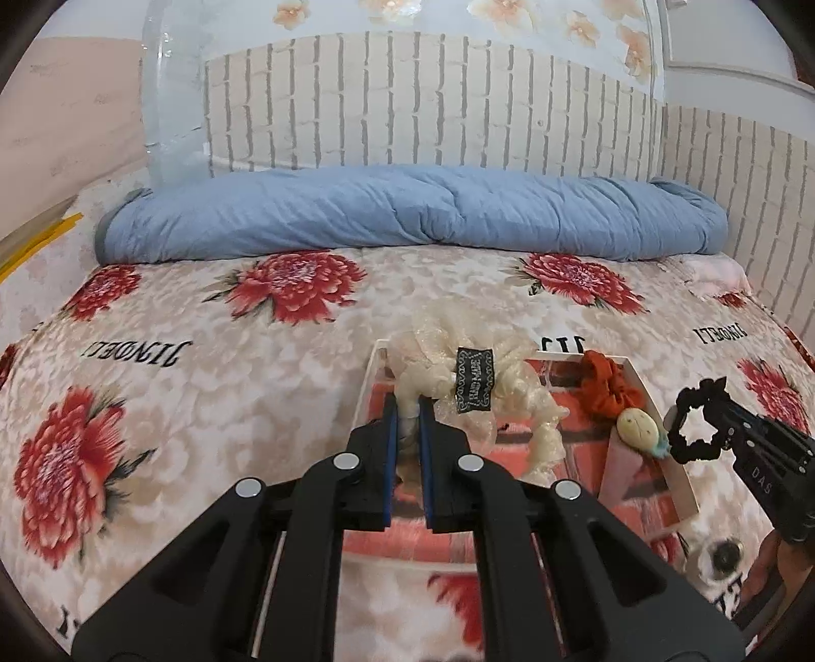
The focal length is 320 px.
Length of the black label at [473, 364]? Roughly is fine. around 1 inch
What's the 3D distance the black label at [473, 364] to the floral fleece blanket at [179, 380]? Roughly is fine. around 15 inches
